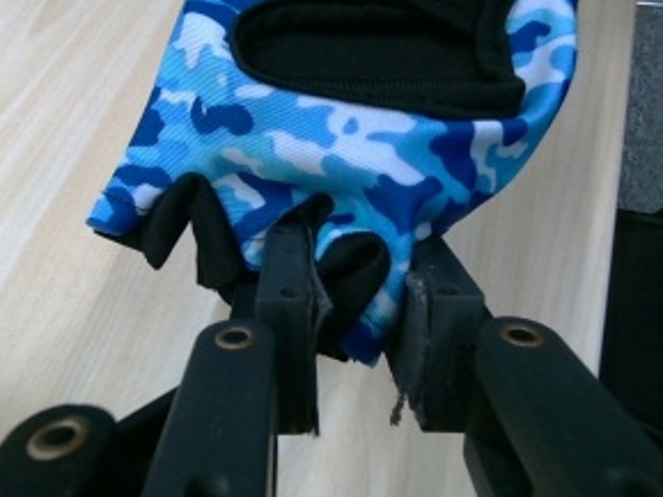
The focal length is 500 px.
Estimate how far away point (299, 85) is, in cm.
8.3
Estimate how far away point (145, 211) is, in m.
0.102
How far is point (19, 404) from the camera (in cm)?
15.7
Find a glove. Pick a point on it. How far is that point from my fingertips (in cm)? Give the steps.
Where the fingertips would meet: pixel (350, 255), depth: about 11.4 cm
Glove: pixel (365, 69), depth: about 8.4 cm
Forward = object depth - fingertip depth = 8.4 - 11.4 = -3.0 cm
Right of the fingertips: about 0.0 cm
Down from the fingertips: about -3.3 cm
Straight-line distance = sqrt(forward^2 + right^2 + down^2) = sqrt((-3.0)^2 + 0.0^2 + (-3.3)^2) = 4.5 cm
